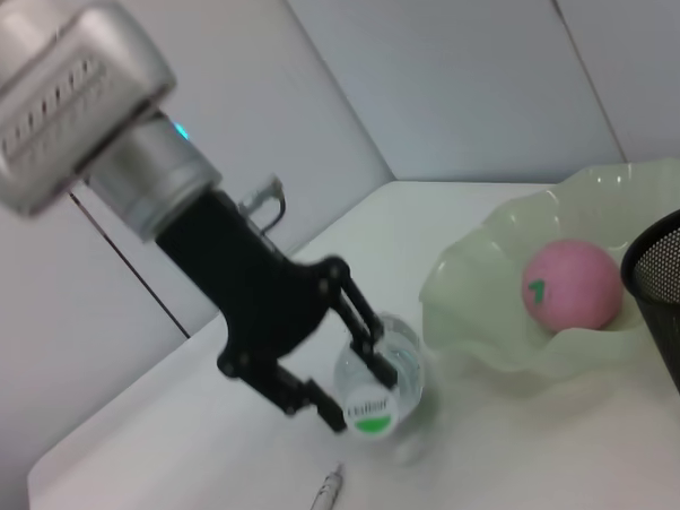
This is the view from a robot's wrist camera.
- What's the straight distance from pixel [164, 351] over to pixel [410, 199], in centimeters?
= 37.5
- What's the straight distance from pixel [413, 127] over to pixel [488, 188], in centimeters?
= 13.8
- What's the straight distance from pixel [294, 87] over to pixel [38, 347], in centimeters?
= 45.6
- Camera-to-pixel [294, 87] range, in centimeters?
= 91.7
